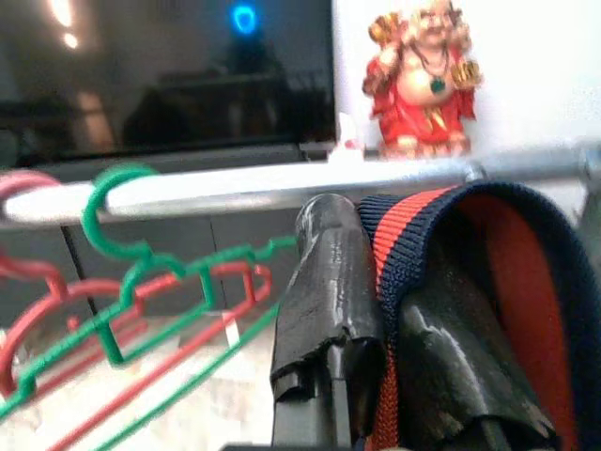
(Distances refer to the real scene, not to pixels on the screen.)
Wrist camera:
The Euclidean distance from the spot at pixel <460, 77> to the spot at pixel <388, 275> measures 108 cm.
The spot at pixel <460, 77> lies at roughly 99 cm from the camera.
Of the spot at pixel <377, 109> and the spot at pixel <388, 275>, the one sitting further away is the spot at pixel <377, 109>.
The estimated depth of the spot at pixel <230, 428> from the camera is 96 cm.
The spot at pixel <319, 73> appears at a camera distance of 107 cm.
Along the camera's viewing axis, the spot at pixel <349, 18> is 108 cm out.
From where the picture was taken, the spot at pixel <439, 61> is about 100 cm away.
